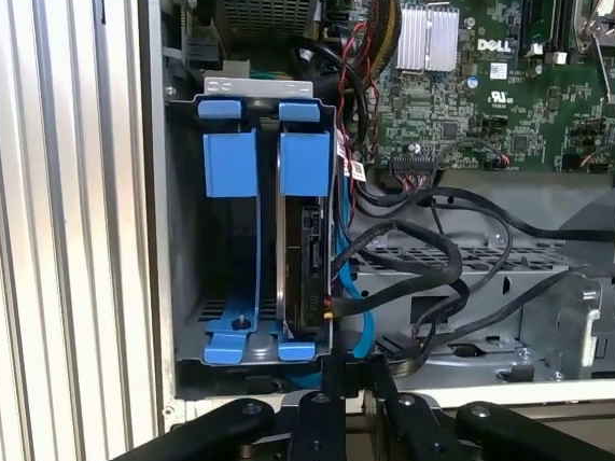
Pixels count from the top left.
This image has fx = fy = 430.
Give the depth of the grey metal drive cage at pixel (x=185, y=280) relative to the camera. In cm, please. 21.9
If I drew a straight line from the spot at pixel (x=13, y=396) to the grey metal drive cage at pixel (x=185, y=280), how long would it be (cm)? 22.2
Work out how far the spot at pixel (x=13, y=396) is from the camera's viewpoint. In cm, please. 32.7
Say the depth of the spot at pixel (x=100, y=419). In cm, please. 33.6
